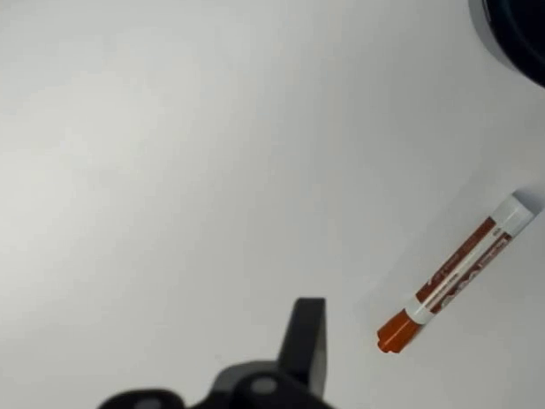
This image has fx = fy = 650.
What's the depth to pixel (464, 344) in inches?

Around 15.1 inches.

what is distance of pixel (97, 231) to the camera
In inches, please.

That's 16.3 inches.

Pixel (349, 53) closer than pixel (108, 361)? Write 1 for yes and 0 for no.

1

